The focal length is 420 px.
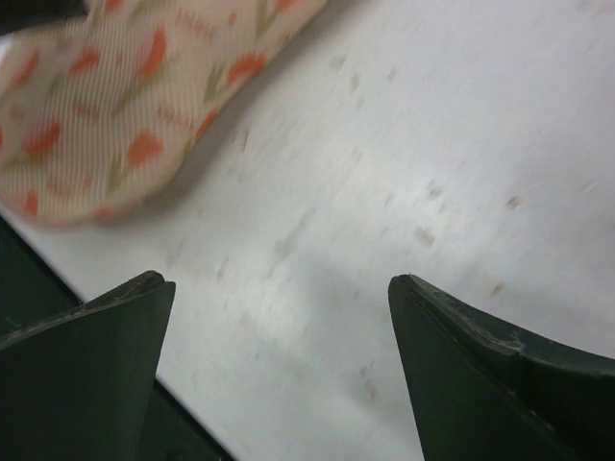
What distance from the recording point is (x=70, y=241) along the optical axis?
0.285 m

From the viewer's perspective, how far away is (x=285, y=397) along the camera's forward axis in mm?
225

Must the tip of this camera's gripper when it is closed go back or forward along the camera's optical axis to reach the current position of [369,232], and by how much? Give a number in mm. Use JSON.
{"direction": "forward", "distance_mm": 77}

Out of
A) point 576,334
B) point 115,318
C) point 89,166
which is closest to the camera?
point 115,318

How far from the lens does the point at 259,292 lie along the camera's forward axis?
0.239 meters

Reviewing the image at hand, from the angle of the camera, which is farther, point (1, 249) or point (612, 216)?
point (1, 249)

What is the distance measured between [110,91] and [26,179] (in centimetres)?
7.4

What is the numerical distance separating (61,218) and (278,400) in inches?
6.24

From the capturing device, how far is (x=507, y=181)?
0.211 m

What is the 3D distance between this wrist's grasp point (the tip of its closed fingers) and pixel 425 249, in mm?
98

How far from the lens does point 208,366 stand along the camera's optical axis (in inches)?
9.48

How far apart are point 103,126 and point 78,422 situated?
184 millimetres

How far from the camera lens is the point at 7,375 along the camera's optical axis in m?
0.061

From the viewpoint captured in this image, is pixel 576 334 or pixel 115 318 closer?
pixel 115 318

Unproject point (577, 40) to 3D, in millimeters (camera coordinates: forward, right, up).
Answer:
(212, 134, 95)

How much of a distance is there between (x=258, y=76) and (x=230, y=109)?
0.028 m

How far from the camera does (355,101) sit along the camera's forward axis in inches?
9.48

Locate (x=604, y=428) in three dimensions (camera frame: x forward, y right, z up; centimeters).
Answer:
(5.6, 3.9, -2.6)

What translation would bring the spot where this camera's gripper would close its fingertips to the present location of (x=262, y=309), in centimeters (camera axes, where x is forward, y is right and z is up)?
(8.8, -1.5, -2.7)

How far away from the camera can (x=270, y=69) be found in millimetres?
260

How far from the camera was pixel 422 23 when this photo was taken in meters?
0.237

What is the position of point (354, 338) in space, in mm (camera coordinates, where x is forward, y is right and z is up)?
(220, 24, -57)

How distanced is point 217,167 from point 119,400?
177 mm

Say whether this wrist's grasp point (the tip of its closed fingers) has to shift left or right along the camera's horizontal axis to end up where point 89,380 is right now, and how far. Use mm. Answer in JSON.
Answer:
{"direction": "left", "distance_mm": 37}

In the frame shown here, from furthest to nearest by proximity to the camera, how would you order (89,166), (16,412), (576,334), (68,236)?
1. (68,236)
2. (89,166)
3. (576,334)
4. (16,412)

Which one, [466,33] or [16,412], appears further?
[466,33]

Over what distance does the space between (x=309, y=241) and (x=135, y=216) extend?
0.122 m
